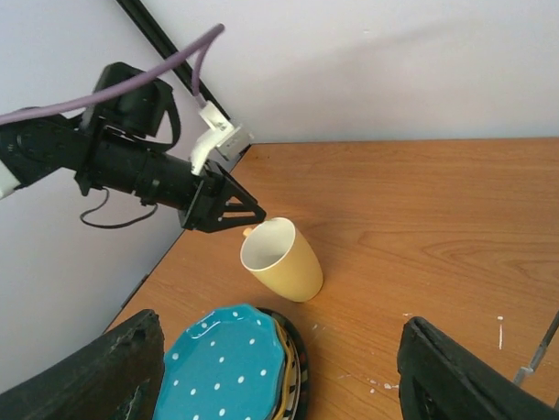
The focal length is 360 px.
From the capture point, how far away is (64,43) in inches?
25.62

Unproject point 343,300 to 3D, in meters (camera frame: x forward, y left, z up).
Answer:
(0.459, -0.081, -0.115)

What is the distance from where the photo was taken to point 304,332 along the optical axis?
1.507 ft

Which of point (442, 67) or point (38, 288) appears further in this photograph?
point (38, 288)

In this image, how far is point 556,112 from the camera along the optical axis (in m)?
0.430

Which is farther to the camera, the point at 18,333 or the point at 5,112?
the point at 18,333

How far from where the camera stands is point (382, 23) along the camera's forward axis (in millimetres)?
463

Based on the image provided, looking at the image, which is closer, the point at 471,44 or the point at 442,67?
the point at 471,44

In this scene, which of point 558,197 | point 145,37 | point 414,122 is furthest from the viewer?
point 145,37

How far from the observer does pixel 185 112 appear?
32.78 inches

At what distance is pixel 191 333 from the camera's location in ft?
1.573

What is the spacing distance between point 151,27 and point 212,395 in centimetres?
69.8

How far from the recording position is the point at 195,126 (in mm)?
854

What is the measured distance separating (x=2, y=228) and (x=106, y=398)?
0.721 m

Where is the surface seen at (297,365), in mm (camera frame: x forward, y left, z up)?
(398, -20, -172)

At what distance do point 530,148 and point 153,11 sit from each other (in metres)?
0.705

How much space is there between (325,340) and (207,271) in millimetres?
285

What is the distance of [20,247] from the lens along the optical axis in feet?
2.121

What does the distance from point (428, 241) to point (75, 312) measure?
681 millimetres

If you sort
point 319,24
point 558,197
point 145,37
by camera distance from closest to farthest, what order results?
point 558,197, point 319,24, point 145,37

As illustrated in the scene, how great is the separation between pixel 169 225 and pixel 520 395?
0.835 m

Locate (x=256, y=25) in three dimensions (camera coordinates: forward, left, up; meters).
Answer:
(0.588, 0.039, 0.306)

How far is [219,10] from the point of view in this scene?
60.6cm
